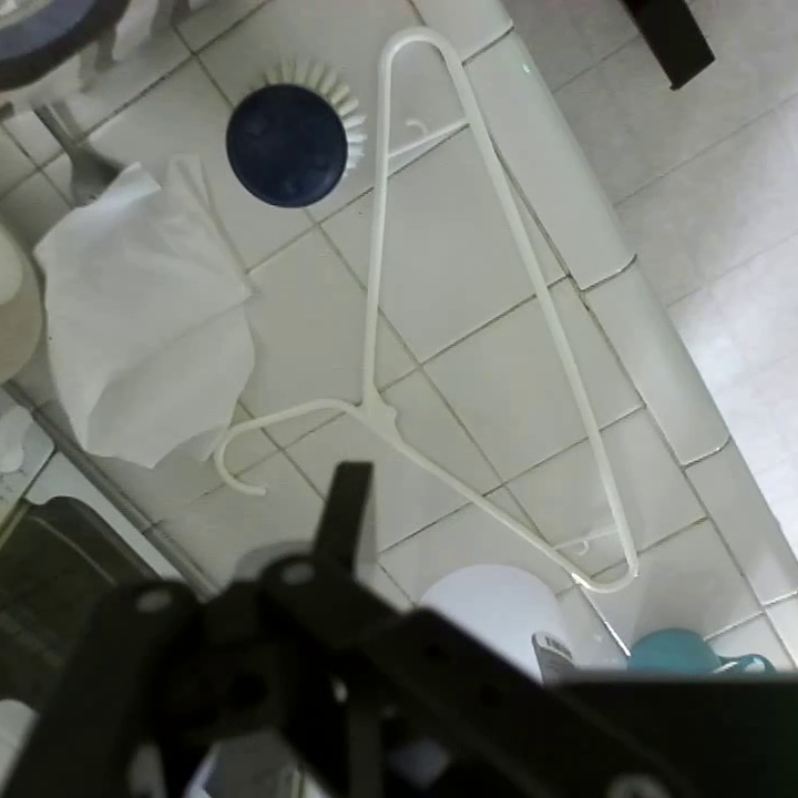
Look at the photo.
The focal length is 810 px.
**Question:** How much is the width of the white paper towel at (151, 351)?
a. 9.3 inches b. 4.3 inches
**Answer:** b. 4.3 inches

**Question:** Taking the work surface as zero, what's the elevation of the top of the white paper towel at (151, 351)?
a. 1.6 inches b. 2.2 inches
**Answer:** b. 2.2 inches

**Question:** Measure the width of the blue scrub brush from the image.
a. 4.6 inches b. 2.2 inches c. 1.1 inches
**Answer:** b. 2.2 inches

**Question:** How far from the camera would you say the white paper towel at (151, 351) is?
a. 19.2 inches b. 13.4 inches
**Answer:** a. 19.2 inches

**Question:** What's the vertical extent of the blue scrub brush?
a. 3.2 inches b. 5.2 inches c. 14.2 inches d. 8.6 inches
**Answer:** a. 3.2 inches

